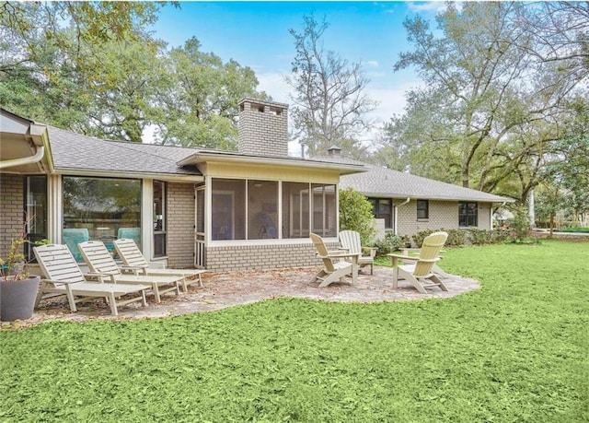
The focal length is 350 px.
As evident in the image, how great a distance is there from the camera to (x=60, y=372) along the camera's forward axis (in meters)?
3.23

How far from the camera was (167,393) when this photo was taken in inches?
113

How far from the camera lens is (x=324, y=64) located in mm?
26750

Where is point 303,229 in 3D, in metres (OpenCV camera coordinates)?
(0.24, 0.51, 9.75)

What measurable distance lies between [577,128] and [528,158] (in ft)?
21.8

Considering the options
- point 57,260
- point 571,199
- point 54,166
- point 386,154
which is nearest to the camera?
point 57,260

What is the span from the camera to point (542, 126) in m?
23.8

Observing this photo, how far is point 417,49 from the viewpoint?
25.4 metres

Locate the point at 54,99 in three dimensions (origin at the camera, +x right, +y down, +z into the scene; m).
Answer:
(-12.55, -5.83, 18.36)

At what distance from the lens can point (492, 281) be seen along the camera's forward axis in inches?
314

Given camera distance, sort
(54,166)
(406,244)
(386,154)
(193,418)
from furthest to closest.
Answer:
(386,154) → (406,244) → (54,166) → (193,418)

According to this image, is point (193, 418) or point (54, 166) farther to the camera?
point (54, 166)

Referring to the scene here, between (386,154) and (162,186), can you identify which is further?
(386,154)

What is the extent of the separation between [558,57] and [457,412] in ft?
37.0

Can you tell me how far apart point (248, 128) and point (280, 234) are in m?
3.34

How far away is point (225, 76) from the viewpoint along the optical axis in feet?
81.4

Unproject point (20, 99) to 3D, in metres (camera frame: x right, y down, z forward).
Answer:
(-12.74, -5.18, 16.33)

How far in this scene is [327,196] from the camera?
400 inches

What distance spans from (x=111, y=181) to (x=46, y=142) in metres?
3.81

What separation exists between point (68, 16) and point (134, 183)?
3.51 meters

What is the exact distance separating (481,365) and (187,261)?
7497mm

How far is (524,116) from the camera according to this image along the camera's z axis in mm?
21797

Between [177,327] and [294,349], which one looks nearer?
[294,349]
